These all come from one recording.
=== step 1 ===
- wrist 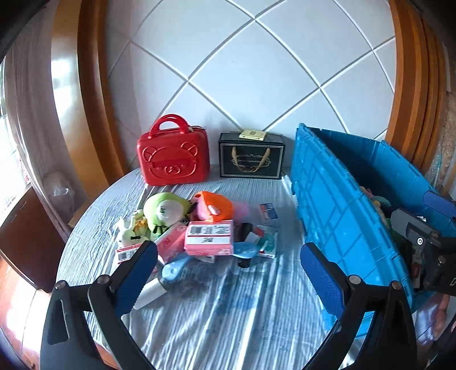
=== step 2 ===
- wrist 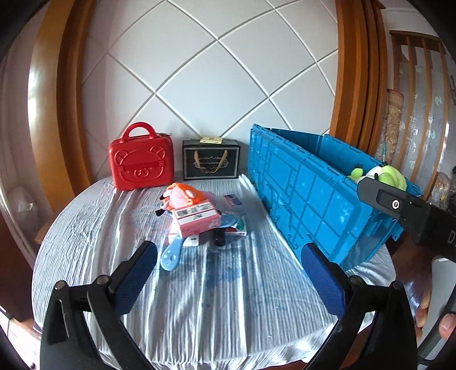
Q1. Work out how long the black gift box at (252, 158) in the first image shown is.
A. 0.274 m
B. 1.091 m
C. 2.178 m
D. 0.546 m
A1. A

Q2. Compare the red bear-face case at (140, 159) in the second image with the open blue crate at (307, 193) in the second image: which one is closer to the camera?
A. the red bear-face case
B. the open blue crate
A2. B

